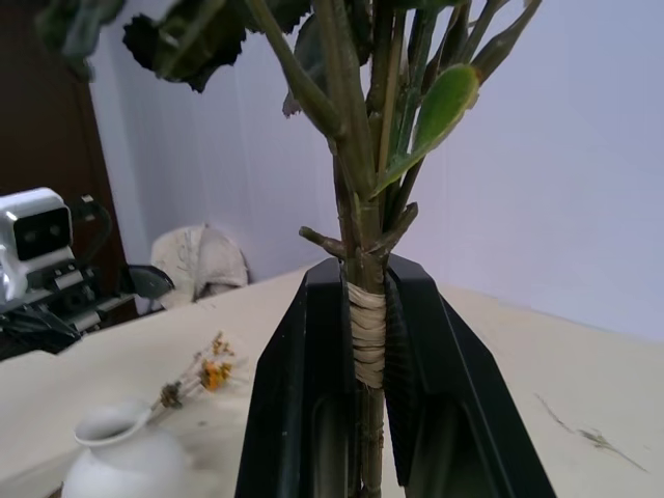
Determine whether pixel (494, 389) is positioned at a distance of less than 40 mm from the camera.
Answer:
No
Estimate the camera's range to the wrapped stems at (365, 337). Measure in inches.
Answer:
3 in
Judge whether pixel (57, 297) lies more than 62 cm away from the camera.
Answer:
No
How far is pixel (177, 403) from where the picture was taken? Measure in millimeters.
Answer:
480 mm
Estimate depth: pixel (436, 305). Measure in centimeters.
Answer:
7 cm
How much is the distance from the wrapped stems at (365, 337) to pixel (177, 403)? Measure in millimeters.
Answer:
470 mm
